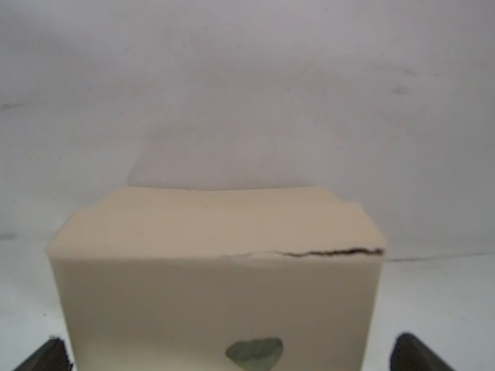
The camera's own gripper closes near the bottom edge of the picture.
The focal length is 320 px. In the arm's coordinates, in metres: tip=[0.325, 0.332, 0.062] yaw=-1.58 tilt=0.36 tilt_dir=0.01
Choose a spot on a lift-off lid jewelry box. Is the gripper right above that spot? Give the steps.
Lift-off lid jewelry box: at (214, 303)
Spot straight below the gripper: (226, 364)
Error right in the picture ≈ -0.004 m
Error up in the picture ≈ 0.021 m
Picture right, in the arm's axes = (cos(yaw), sin(yaw)) = (cos(-1.58), sin(-1.58)) = (-0.009, -1.000)
Picture up, in the arm's axes = (-sin(yaw), cos(yaw)) = (1.000, -0.009)
Move = error right × picture right + error up × picture up = -0.004 × (-0.009, -1.000) + 0.021 × (1.000, -0.009) = (0.021, 0.004) m
New position = tip + move = (0.325, 0.332) + (0.021, 0.004) = (0.346, 0.336) m
Length of the move = √(0.021² + 0.004²) = 0.021 m
Lined up (within 0.02 m)? 0.021 ≥ 0.02, so no
